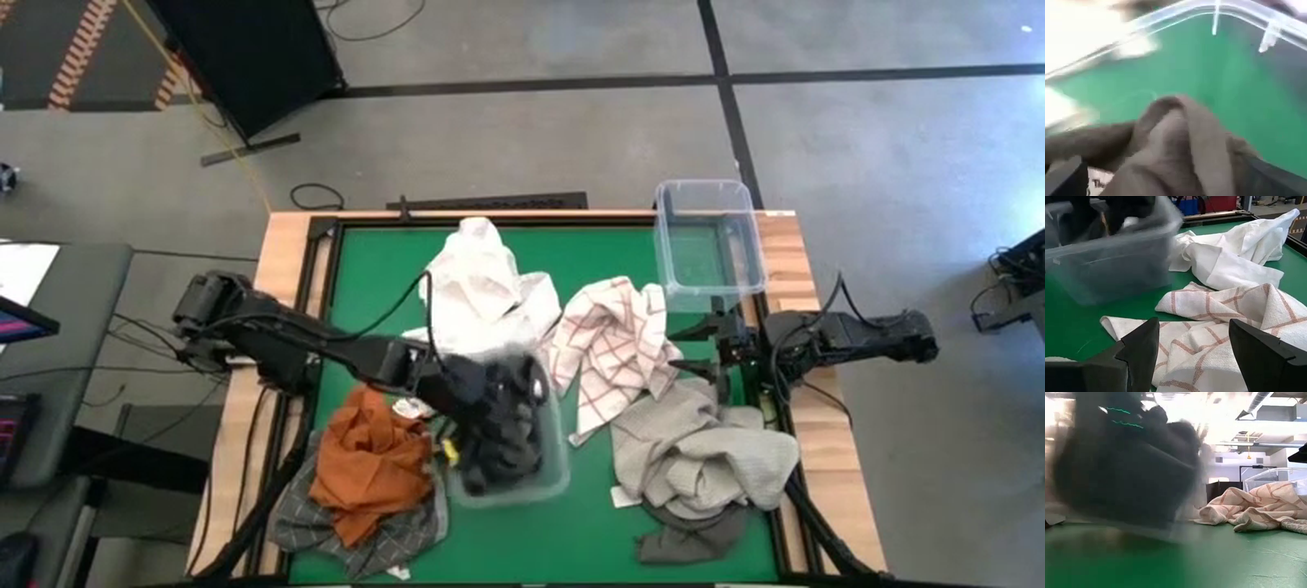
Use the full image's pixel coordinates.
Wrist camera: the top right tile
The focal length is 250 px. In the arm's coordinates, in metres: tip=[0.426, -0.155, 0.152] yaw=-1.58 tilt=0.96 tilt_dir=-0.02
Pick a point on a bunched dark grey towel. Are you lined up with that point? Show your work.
Bunched dark grey towel: at (1184, 169)
Spot straight below the gripper: (1162, 174)
Gap right in the picture ≈ 0.010 m
Gap up in the picture ≈ 0.002 m
Picture right, in the arm's axes = (cos(yaw), sin(yaw)) = (cos(-1.58), sin(-1.58)) = (-0.009, -1.000)
Picture up, in the arm's axes = (-sin(yaw), cos(yaw)) = (1.000, -0.009)
Move = gap right · picture right + gap up · picture up = 0.010 · (-0.009, -1.000) + 0.002 · (1.000, -0.009) = (0.002, -0.010) m
New position = tip + move = (0.426, -0.155) + (0.002, -0.010) = (0.428, -0.165) m
Length of the move = √(0.002² + (-0.010)²) = 0.010 m
Lined up (within 0.02 m)? 0.010 < 0.02, so yes
